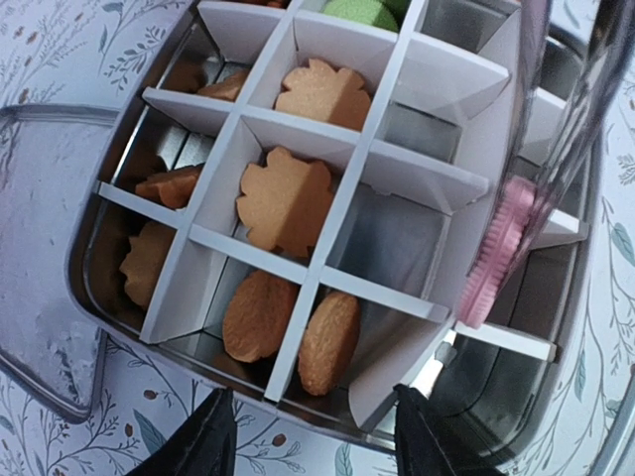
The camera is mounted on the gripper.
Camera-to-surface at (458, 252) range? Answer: 4.5 inches
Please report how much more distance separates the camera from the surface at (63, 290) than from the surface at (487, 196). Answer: 2.3 inches
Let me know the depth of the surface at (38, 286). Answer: 6.4 inches
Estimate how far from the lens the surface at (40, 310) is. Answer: 6.3 inches
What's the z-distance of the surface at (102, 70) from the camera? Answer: 7.1 inches
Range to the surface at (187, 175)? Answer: 4.8 inches
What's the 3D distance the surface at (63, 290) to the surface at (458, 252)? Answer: 8.1 inches
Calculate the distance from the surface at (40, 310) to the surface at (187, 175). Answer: 5.8 inches
